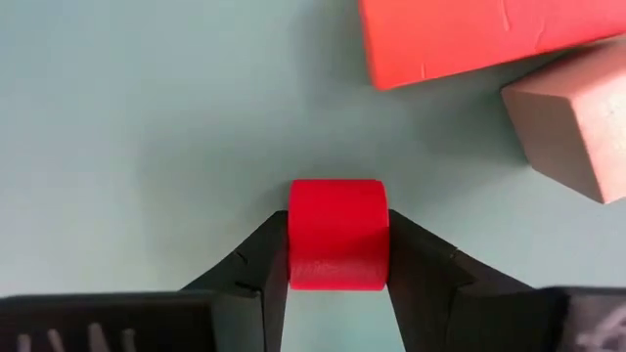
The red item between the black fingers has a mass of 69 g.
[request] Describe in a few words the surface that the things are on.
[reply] A plain pale grey-green surface
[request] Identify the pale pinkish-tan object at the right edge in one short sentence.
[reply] It is a pale pinkish-tan block.
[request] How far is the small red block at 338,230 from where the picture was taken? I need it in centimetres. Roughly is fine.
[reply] roughly 9 centimetres
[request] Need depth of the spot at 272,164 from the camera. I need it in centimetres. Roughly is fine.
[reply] roughly 10 centimetres
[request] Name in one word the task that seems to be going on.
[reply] Grasping
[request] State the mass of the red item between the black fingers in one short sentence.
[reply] Its mass is 69 g.
